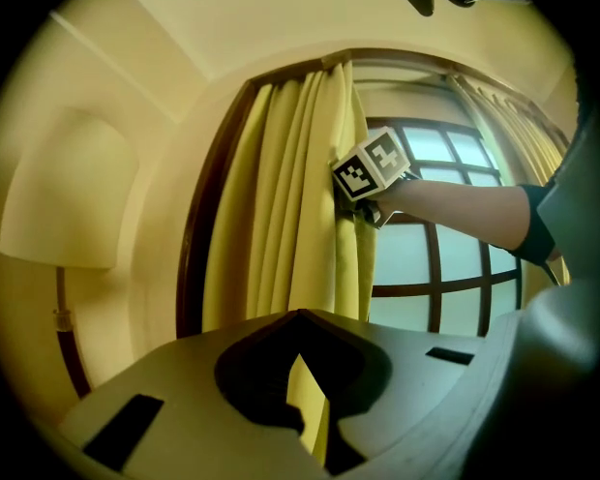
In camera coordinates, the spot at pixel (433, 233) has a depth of 0.431 m.
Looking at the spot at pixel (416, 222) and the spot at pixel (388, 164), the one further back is the spot at pixel (416, 222).
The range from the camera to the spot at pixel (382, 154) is 0.164 m.
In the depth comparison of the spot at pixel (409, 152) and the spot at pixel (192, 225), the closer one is the spot at pixel (192, 225).
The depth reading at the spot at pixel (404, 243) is 0.461 m.
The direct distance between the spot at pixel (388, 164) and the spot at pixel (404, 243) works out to 0.406 m.
